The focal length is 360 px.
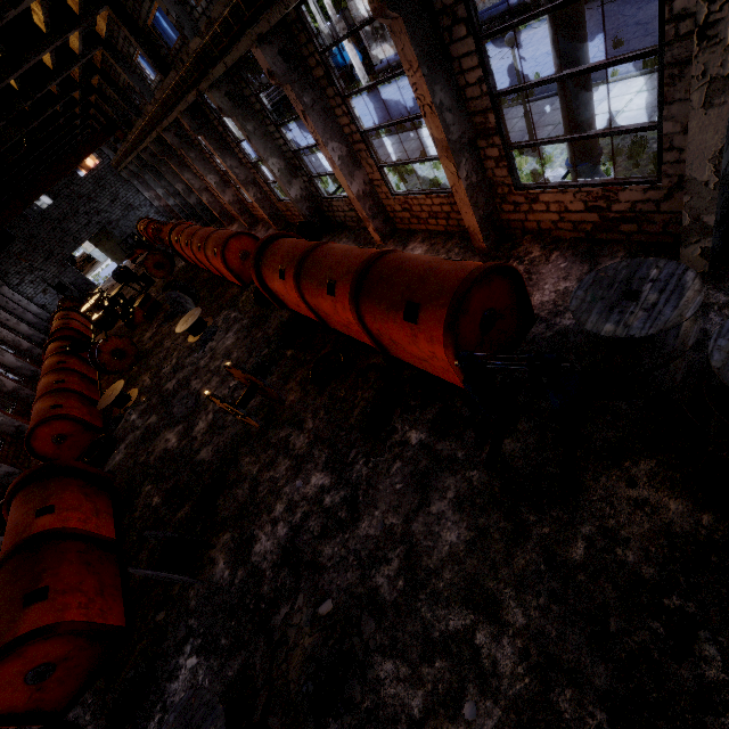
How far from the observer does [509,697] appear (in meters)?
4.58

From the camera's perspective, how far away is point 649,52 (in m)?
5.21

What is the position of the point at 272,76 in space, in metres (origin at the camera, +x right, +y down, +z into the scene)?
(-2.39, -7.51, 9.52)

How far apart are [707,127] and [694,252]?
83.0 inches

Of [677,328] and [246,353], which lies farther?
[246,353]

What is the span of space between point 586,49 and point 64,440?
20.6 m

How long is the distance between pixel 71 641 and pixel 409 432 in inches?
326

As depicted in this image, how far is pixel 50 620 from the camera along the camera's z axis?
24.5 ft

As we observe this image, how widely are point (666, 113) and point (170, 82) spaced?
52.9ft

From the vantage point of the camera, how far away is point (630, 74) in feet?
39.5

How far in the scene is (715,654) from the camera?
13.0ft

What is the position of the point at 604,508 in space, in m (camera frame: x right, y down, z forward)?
(3.42, 2.06, 5.20)

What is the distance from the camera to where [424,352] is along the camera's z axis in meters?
7.43

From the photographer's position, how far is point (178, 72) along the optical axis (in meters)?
12.8

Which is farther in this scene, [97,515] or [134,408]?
[134,408]

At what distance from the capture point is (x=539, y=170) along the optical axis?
11.3 metres

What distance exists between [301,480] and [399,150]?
58.7ft

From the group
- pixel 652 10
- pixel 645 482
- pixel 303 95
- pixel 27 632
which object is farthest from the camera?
pixel 652 10

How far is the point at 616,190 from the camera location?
7000mm

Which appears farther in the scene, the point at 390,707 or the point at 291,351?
the point at 291,351

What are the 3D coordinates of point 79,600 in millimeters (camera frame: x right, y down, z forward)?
(-6373, 5279, 8141)

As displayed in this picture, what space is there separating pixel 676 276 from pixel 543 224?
4.19m

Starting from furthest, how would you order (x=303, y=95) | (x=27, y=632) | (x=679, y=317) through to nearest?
(x=303, y=95) → (x=27, y=632) → (x=679, y=317)
